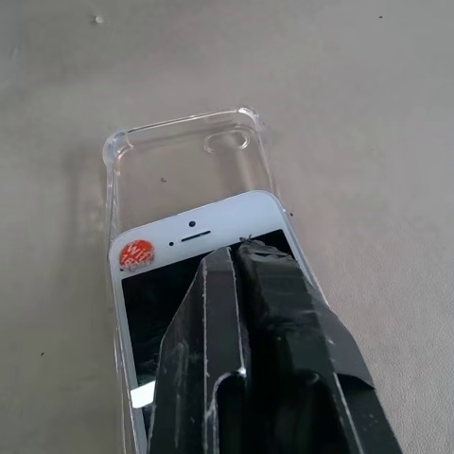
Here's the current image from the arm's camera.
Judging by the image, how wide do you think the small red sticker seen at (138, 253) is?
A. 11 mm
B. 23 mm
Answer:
A
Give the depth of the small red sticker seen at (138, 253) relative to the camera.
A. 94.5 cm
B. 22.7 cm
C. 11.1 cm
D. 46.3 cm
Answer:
C
